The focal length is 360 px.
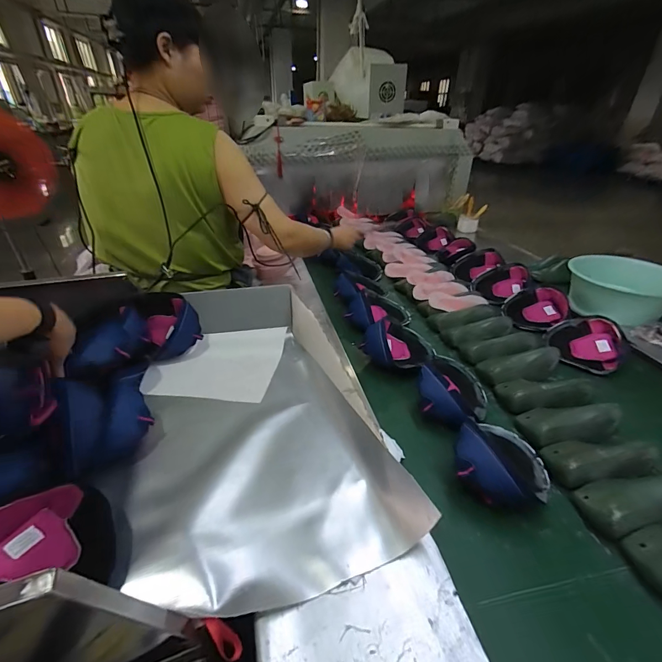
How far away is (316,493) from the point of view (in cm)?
56.9

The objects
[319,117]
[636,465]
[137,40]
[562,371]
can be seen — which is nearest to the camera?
[636,465]

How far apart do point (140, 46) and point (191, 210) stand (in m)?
0.370

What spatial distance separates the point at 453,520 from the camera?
1.904ft

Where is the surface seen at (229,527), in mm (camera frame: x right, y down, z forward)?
(-145, 281, 509)

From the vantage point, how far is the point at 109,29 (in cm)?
76.7

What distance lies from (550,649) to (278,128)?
1.899m

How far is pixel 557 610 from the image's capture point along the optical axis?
0.466 meters

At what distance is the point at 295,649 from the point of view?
40.7 cm

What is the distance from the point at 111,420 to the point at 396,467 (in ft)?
1.546

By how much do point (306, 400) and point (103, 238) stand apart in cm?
66.9

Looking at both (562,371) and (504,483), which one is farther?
(562,371)

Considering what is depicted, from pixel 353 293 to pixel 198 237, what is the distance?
489 mm

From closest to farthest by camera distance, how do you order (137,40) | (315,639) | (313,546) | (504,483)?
(315,639)
(313,546)
(504,483)
(137,40)

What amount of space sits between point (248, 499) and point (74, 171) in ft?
2.838

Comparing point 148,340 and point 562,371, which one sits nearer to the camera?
point 148,340

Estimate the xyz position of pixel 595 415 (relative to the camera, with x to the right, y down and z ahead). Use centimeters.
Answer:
(52.9, 16.8, 71.0)

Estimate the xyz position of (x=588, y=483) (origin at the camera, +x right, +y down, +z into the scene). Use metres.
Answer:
(0.453, 0.268, 0.626)

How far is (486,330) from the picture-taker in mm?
1013

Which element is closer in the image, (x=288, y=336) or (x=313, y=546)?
(x=313, y=546)

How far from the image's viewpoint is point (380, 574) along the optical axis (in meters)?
0.474

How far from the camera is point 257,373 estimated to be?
2.683 ft

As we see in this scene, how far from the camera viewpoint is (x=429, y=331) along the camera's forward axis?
1069mm
